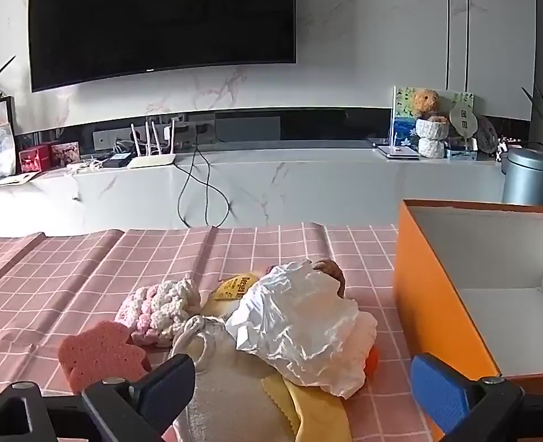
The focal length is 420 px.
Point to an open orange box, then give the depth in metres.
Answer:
(446, 313), 0.264 metres

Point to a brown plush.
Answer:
(331, 271)

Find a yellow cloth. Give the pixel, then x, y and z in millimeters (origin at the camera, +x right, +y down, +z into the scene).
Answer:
(320, 427), at (33, 143, 263)

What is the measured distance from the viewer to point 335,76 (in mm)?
1718

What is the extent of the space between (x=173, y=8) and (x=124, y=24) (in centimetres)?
21.9

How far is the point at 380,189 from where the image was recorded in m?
1.628

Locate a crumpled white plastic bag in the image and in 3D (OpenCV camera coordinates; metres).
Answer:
(306, 324), at (0.026, 0.077, 0.304)

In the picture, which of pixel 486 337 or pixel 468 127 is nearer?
pixel 486 337

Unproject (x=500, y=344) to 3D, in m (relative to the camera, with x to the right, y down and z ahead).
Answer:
(0.235, 0.123, 0.368)

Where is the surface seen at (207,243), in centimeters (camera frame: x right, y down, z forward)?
(-9.8, 3.3, 63.4)

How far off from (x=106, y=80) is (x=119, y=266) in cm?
145.4

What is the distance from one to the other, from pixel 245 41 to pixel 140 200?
2.509 feet

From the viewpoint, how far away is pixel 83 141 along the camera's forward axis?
5.991 ft

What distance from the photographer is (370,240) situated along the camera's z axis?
627mm

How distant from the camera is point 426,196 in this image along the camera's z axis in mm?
1637

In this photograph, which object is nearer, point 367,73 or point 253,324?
point 253,324

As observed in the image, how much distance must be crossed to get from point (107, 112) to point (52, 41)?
443 millimetres

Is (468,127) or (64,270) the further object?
(468,127)

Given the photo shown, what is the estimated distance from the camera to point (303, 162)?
62.84 inches

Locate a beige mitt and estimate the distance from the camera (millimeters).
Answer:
(234, 408), 255 millimeters

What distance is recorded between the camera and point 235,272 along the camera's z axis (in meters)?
0.543

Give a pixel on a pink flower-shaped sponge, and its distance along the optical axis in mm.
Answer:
[100, 355], 333 mm

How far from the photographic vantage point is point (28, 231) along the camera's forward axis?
5.507 feet
